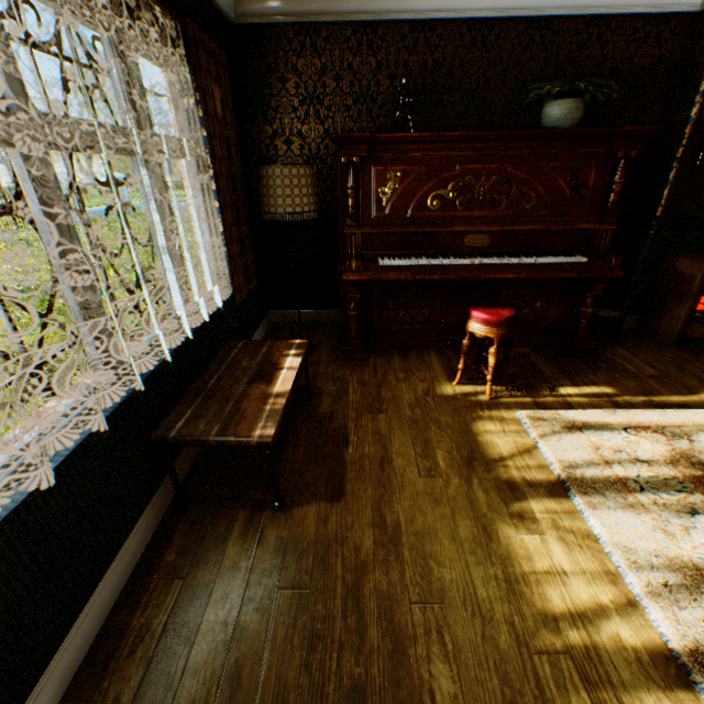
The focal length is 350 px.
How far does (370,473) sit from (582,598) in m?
1.21

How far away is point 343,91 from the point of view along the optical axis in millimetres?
3521

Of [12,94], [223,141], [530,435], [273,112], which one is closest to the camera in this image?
[12,94]

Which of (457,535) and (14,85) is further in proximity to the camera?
(457,535)

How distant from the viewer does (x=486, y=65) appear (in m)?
3.41

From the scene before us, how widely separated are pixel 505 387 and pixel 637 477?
1.15 metres

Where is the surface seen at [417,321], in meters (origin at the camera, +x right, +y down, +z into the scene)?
(0.71, -0.33, 3.81)

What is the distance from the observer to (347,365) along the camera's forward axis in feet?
11.7

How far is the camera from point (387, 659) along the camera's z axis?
55.9 inches

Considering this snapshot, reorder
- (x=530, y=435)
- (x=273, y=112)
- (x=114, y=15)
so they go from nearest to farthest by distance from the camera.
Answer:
(x=114, y=15) < (x=530, y=435) < (x=273, y=112)

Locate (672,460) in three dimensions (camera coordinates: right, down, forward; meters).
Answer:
(2.10, 0.71, 2.30)

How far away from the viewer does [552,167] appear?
122 inches

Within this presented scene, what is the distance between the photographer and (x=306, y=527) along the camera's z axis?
196cm

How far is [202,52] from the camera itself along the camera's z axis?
2396mm

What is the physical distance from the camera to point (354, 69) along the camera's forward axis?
3.44 metres

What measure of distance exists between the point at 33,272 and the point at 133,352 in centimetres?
1068

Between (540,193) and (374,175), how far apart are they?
1.50 meters

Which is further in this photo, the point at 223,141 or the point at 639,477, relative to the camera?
the point at 223,141

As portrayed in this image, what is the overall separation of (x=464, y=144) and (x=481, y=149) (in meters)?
0.15

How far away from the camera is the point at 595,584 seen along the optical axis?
166 cm

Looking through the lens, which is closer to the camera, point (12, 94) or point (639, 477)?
point (12, 94)

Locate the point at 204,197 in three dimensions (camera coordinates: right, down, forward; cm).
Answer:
(-127, -133, 303)

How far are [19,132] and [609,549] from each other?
3157 mm
